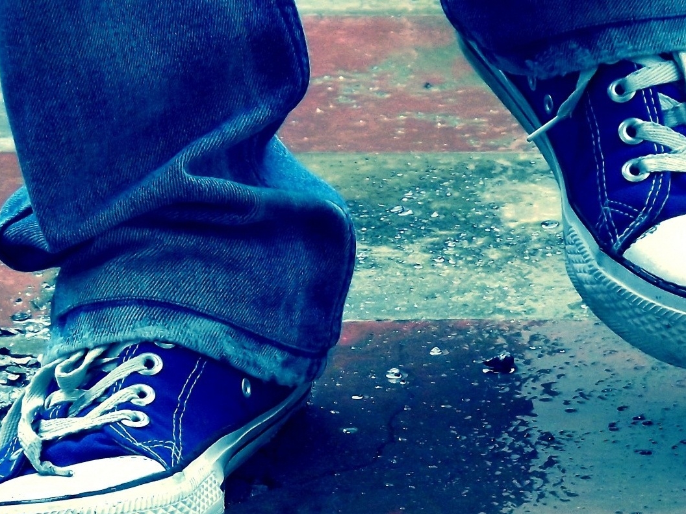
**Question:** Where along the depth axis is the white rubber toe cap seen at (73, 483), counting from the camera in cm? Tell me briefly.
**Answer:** About 78.1 centimeters from the camera.

